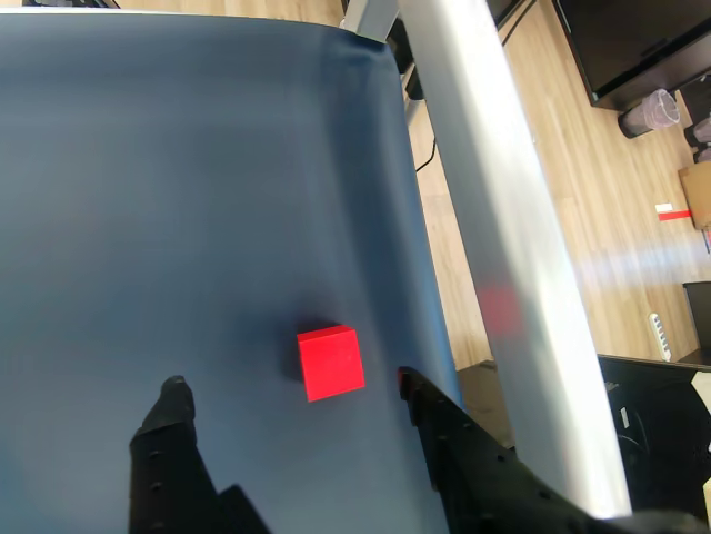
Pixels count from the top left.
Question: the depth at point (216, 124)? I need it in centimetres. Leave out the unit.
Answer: 18.3

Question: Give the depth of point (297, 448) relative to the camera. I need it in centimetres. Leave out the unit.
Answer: 17.6

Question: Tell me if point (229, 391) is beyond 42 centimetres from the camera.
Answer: No.

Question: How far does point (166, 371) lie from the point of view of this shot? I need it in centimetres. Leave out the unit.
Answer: 16.3

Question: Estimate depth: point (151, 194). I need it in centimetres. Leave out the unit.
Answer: 16.8

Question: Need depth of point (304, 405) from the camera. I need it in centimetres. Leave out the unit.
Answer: 18.0

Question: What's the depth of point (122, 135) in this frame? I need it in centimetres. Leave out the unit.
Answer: 16.5

